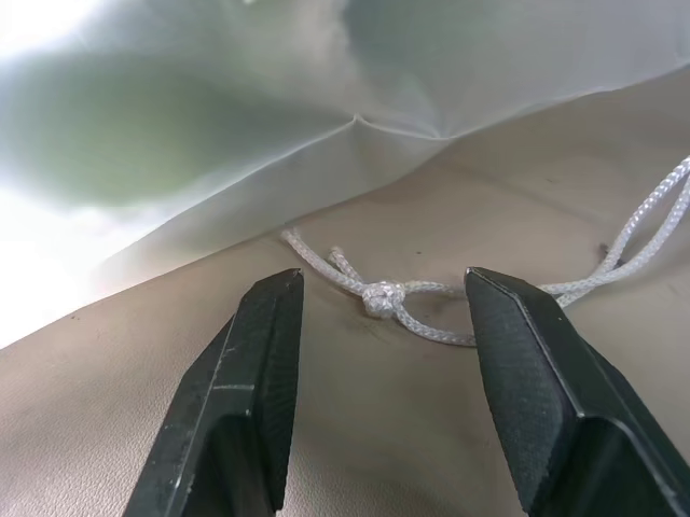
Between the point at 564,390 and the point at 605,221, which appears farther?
the point at 605,221

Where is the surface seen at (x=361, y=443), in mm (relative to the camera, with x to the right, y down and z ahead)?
(3, 34, 80)

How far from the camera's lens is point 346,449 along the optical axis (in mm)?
80

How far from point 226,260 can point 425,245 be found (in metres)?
0.055

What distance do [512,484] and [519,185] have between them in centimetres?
9.0

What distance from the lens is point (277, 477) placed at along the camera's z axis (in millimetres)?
79

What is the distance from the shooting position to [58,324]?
4.30 inches

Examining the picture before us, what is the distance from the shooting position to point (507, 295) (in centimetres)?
8.3

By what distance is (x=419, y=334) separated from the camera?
0.341 ft

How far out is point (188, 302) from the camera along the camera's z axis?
10.8 centimetres

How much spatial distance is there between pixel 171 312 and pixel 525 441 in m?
0.083

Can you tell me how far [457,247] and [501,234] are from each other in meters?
0.014

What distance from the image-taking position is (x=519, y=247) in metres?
0.124

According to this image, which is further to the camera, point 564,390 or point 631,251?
point 631,251

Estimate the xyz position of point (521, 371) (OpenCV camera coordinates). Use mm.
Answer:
(30, 18, 71)

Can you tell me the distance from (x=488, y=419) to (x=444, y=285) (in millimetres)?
41

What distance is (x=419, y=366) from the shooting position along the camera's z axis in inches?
3.40

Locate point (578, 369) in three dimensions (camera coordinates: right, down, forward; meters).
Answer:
(0.035, 0.016, 0.063)

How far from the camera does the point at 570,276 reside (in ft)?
0.388

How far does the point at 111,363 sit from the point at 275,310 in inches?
1.96

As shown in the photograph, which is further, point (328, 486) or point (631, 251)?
point (631, 251)
